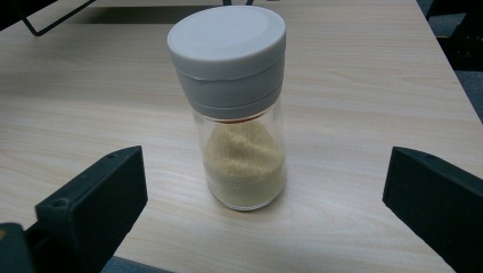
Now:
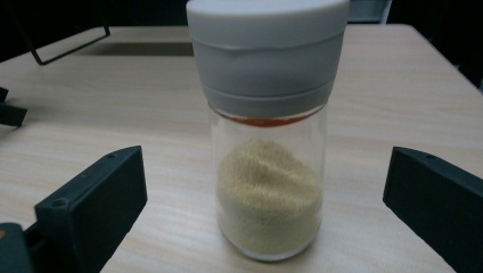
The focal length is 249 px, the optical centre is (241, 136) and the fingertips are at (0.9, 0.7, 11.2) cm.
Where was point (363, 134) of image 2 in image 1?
[335, 105]
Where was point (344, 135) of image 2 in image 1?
[317, 106]
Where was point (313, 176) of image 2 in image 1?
[277, 150]
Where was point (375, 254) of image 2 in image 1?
[325, 205]
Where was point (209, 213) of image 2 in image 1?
[201, 176]
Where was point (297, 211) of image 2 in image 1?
[261, 176]
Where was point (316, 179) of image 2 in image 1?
[279, 151]
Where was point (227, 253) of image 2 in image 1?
[215, 205]
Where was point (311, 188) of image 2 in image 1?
[275, 158]
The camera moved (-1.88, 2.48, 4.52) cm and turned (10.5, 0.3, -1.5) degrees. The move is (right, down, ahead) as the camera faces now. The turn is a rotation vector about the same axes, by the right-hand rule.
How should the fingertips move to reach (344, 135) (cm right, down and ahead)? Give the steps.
Same point in image 1: (317, 106)
Lens distortion: small
Corrected for the turn = (317, 106) rotated by (-10.5, -0.3, 1.5) degrees = (315, 154)
Shift in x = 315 - 344 = -29 px
Pixels from centre = 315 - 241 = 74 px
Depth = (focal length · move right - pixels from centre · move ahead) / shift = (249 · (-1.88) - 74 · 4.52) / (-29) = (-468.12 - 334.48) / (-29) = -802.6 / (-29) = 27.7 cm
Right of the camera ≈ 11.6 cm
Down from the camera ≈ 0.0 cm
Offset = (right, down, depth) - fingertips = (11.6, 0.0, 27.7) - (0.9, 0.7, 11.2) = (10.7, -0.7, 16.5) cm
Between the fingers? no
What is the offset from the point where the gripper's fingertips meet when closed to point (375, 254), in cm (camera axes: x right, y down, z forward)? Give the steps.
Same point in image 1: (325, 205)
Lens distortion: small
Corrected for the turn = (325, 205) rotated by (-10.5, -0.3, 1.5) degrees = (327, 260)
Shift in x = 327 - 375 = -48 px
Pixels from centre = 327 - 241 = 86 px
Depth = (focal length · move right - pixels from centre · move ahead) / shift = (249 · (-1.88) - 86 · 4.52) / (-48) = (-468.12 - 388.72) / (-48) = -856.84 / (-48) = 17.9 cm
Right of the camera ≈ 9.8 cm
Down from the camera ≈ 8.6 cm
Offset = (right, down, depth) - fingertips = (9.8, 8.6, 17.9) - (0.9, 0.7, 11.2) = (8.9, 7.9, 6.7) cm
Between the fingers? no
